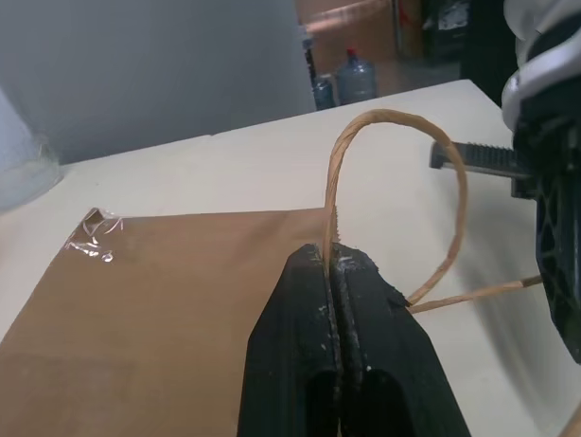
Input: From the camera, how far is the surface at (478, 317)?
a: 21.4cm
b: 41.8cm
Output: a: 21.4cm
Input: What depth would a depth sensor at the camera report for the surface at (321, 344)?
a: 11.1cm
b: 3.4cm
c: 20.1cm
d: 6.1cm
Output: d: 6.1cm
Input: Is it the surface at (413, 356) or the surface at (552, 62) that's closer to the camera?
a: the surface at (413, 356)
b: the surface at (552, 62)
Output: a: the surface at (413, 356)
Input: What distance separates the surface at (254, 359) from the surface at (552, 62)?
a: 27.0cm
b: 14.5cm
Output: b: 14.5cm
Input: Does the surface at (254, 359) lie beyond 14cm of the camera?
a: No
b: Yes
Output: a: No
Input: How do the surface at (573, 193) and the surface at (329, 341) compare, which is closer to the camera?
a: the surface at (329, 341)
b: the surface at (573, 193)
Output: a: the surface at (329, 341)
